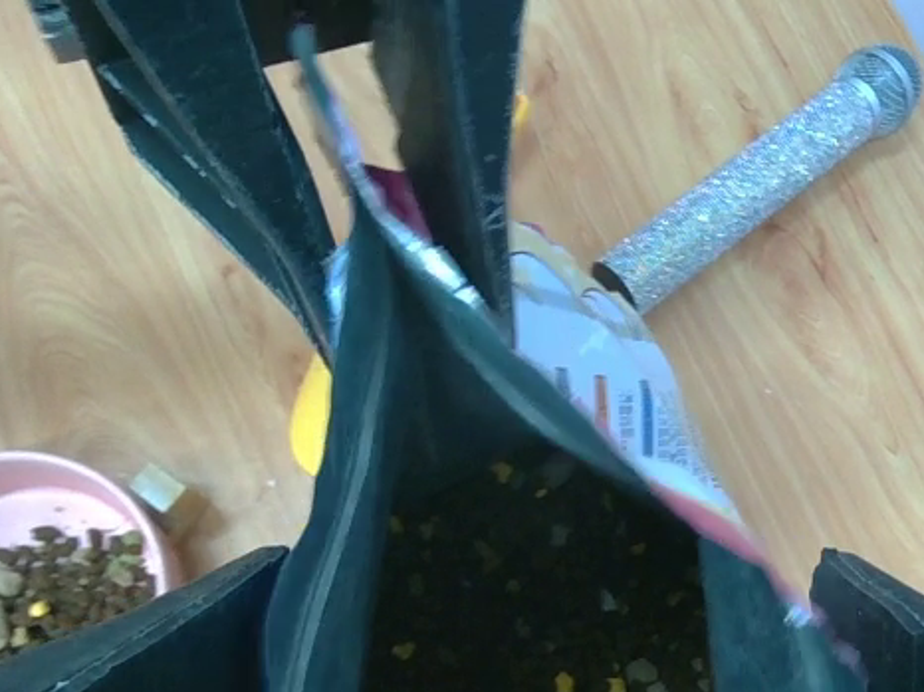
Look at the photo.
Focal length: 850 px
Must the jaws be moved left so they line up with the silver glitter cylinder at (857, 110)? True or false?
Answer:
false
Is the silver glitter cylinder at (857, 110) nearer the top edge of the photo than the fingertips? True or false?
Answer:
true
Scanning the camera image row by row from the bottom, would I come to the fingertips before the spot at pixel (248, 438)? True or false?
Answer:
true
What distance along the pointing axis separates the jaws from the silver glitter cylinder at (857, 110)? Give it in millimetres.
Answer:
382 mm
